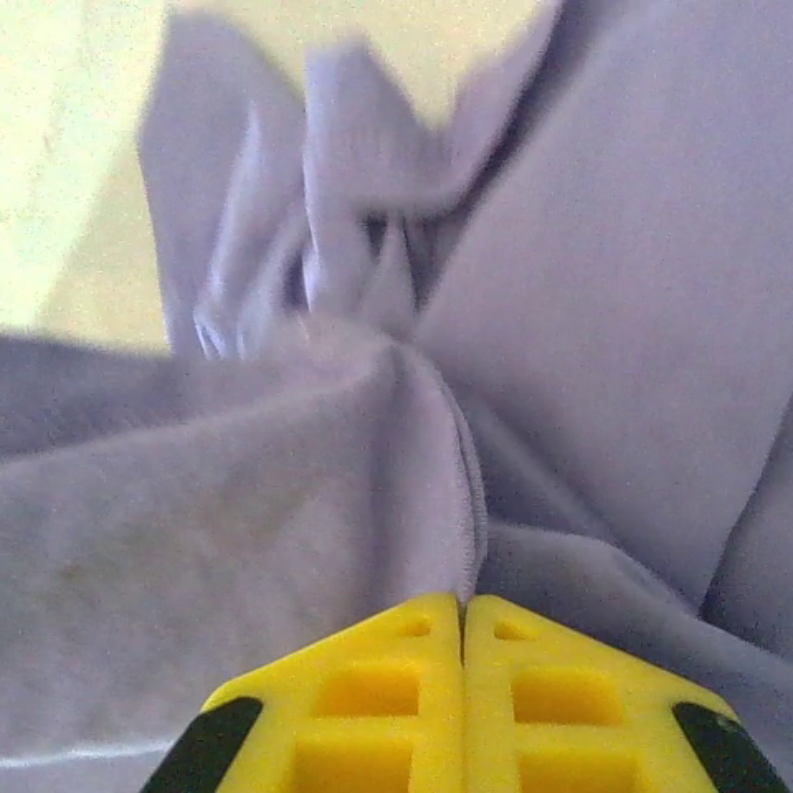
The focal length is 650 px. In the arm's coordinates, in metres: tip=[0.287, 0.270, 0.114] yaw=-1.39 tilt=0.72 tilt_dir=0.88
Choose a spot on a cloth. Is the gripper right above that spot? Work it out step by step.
Cloth: at (613, 351)
Where the gripper would land: (546, 587)
Gap right in the image ≈ 0.006 m
Gap up in the image ≈ 0.047 m
Image right, in the arm's axes = (cos(yaw), sin(yaw)) = (cos(-1.39), sin(-1.39)) = (0.180, -0.984)
Image up, in the arm's axes = (-sin(yaw), cos(yaw)) = (0.984, 0.180)
Move = gap right × image right + gap up × image up = 0.006 × (0.180, -0.984) + 0.047 × (0.984, 0.180) = (0.047, 0.003) m
Goal = tip + move = (0.287, 0.270) + (0.047, 0.003) = (0.334, 0.273) m
Length of the move = √(0.047² + 0.003²) = 0.047 m
Lined up (within 0.02 m)? 0.047 ≥ 0.02, so no
